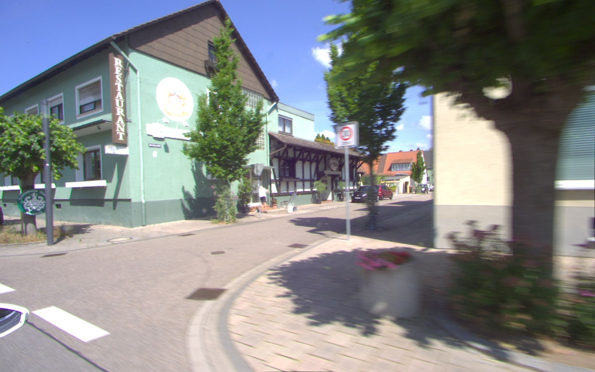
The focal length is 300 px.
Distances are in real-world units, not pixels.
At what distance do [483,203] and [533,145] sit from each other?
356 centimetres

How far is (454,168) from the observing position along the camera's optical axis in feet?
20.9

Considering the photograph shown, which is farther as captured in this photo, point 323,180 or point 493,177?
point 323,180

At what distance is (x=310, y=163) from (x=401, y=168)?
4211 cm

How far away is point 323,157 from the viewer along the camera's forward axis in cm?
2741

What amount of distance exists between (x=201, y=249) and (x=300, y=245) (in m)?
2.66

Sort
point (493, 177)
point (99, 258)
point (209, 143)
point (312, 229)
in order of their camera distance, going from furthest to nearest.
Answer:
point (209, 143) → point (312, 229) → point (99, 258) → point (493, 177)

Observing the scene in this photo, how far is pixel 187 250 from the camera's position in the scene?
25.8ft

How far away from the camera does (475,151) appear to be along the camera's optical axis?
6144 mm

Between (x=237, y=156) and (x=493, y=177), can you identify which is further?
(x=237, y=156)

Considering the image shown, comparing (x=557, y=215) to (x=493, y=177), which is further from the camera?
(x=493, y=177)

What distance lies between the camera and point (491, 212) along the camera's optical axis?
6005mm

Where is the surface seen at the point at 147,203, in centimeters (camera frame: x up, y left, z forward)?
(-51, 664, 1342)

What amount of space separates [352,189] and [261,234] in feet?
79.6

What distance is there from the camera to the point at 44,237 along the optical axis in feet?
34.6

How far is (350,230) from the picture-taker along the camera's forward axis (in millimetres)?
11152

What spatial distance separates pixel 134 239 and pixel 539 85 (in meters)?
11.3

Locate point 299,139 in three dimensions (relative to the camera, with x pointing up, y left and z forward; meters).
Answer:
(4.02, -0.12, 24.26)

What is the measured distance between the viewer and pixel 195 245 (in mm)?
8468

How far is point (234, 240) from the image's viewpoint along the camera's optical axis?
9167 mm

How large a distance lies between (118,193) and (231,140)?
553cm

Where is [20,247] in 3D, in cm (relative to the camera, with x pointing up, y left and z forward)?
(-168, 871, 956)

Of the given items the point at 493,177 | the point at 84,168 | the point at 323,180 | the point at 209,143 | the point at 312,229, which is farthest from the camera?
the point at 323,180
